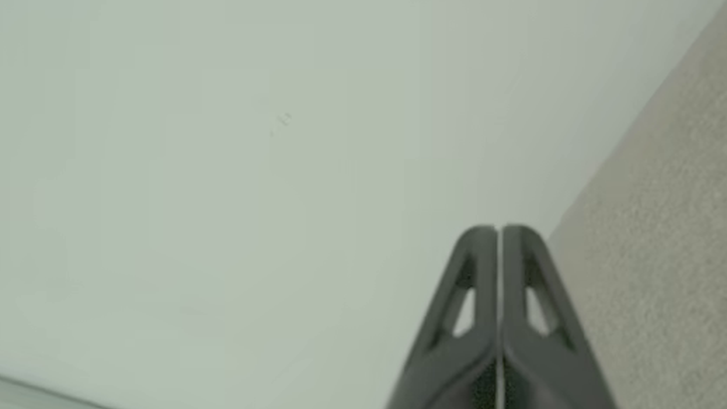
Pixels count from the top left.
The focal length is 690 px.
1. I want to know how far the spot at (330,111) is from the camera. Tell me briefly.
The spot at (330,111) sits about 74.4cm away.
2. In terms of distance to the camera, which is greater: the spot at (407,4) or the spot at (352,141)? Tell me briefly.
The farther one is the spot at (352,141).
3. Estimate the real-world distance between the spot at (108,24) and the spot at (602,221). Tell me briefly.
roughly 54.9cm
